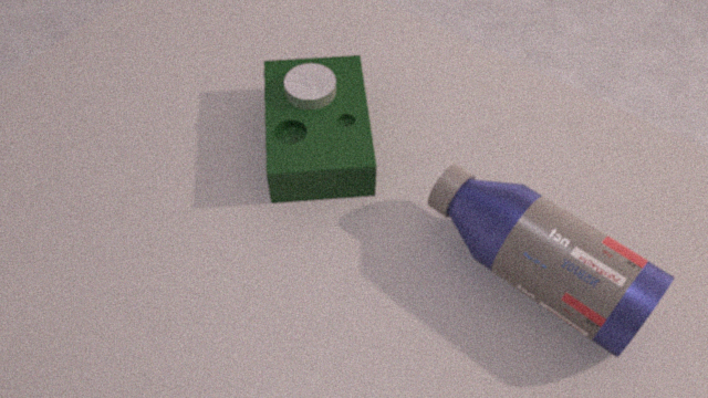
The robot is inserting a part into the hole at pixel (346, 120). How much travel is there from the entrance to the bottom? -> 0.004 m
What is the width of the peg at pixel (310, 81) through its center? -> 0.033 m
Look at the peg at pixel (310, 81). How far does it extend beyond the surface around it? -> 0.009 m
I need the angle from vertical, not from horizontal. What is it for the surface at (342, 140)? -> 90 degrees
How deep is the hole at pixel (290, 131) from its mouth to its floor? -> 0.007 m
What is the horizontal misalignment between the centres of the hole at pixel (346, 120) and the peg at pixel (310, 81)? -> 0.035 m
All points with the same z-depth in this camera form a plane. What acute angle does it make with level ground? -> 36 degrees
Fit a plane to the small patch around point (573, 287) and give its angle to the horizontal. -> 51 degrees
